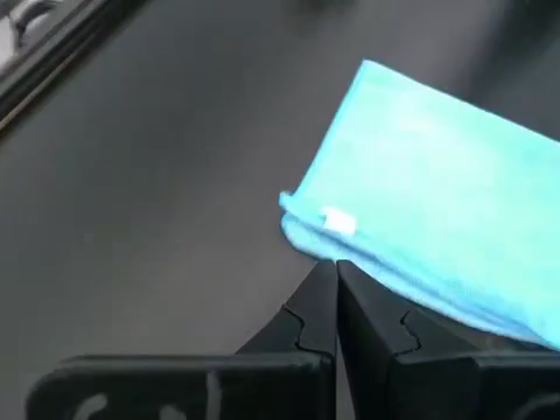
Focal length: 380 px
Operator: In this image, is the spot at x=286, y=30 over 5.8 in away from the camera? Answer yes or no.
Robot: yes
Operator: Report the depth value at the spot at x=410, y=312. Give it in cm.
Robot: 7.2 cm or so.
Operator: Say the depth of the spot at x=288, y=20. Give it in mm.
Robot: 370 mm, roughly.
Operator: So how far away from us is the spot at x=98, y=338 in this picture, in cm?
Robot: Roughly 27.1 cm from the viewpoint.
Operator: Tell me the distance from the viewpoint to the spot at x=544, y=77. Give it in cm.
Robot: 35.1 cm from the camera.
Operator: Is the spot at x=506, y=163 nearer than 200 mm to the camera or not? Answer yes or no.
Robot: no
